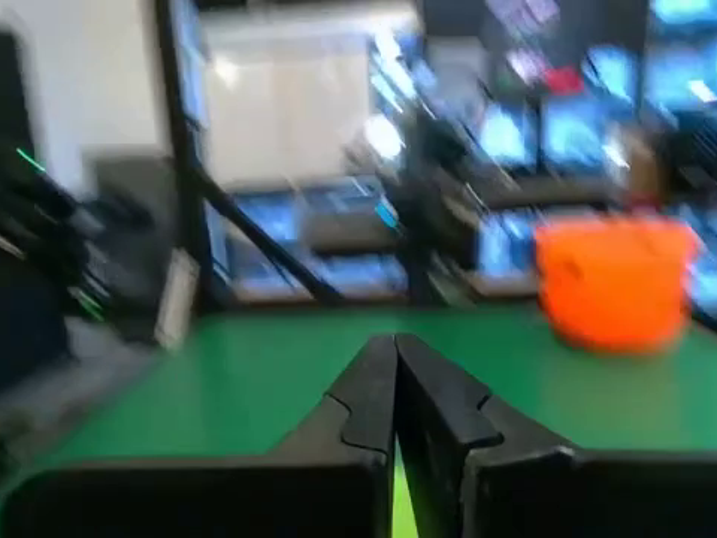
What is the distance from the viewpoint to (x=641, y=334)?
54.7 centimetres

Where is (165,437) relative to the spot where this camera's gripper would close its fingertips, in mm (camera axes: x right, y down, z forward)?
(-198, 145, 357)

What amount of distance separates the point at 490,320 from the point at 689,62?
2.587 meters

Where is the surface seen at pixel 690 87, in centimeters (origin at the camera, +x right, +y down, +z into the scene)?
(172.9, -94.6, 250.7)

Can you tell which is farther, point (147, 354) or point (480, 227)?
point (147, 354)

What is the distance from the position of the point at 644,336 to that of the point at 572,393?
0.411ft

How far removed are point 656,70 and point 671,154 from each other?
0.548m

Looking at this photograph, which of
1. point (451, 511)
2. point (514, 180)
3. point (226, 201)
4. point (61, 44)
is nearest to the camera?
point (451, 511)

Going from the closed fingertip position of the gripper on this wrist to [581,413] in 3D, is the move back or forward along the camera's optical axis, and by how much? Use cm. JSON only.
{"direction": "forward", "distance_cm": 35.3}

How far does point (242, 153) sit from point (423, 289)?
2.749 meters

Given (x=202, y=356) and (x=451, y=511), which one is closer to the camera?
(x=451, y=511)

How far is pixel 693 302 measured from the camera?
69.1 cm

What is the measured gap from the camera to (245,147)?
3232mm

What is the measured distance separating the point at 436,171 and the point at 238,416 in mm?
361

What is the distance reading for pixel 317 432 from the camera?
0.062 meters

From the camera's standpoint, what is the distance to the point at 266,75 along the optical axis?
313.1 cm

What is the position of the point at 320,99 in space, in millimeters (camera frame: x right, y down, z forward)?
(-250, -1113, 3161)

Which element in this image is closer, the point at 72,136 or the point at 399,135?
the point at 399,135

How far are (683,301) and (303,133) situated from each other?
2.910 metres

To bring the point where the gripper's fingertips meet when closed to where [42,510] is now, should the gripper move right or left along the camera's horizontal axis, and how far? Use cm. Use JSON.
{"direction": "left", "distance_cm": 3.2}

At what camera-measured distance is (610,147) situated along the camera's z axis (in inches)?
97.53

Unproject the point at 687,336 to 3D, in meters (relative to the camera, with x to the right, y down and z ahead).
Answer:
(0.429, 0.088, 0.628)

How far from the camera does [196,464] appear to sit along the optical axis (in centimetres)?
3.4

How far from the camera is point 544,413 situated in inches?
18.45

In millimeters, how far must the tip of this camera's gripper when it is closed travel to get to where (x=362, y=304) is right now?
689

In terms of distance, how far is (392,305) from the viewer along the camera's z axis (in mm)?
797

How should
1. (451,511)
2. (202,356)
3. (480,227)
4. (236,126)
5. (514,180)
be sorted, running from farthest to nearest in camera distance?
(236,126) → (514,180) → (202,356) → (480,227) → (451,511)
